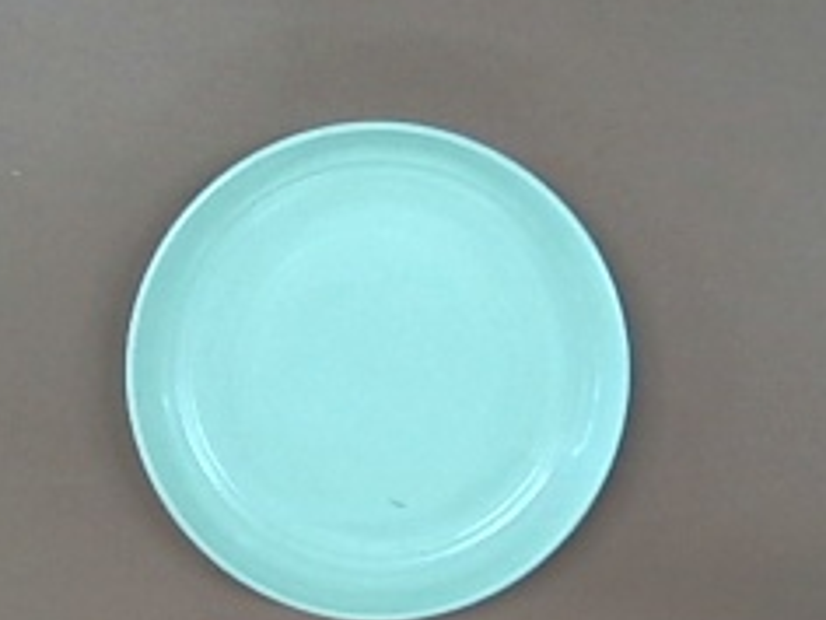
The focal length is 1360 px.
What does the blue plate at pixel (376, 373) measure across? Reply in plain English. The physical width of the blue plate at pixel (376, 373) comes out to 19.8 centimeters.
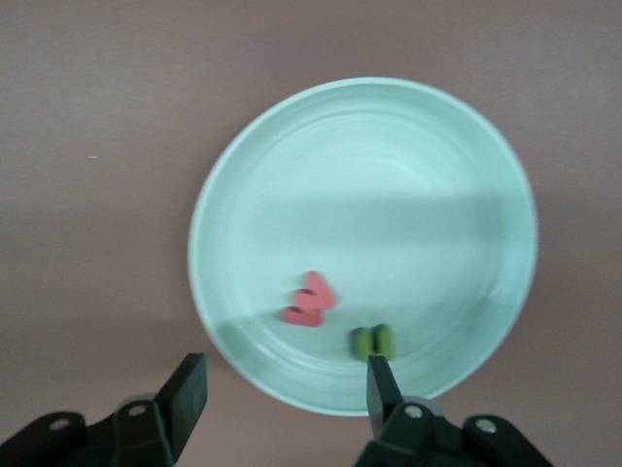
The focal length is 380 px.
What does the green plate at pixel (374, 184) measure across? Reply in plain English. The physical width of the green plate at pixel (374, 184) comes out to 19.7 centimeters.
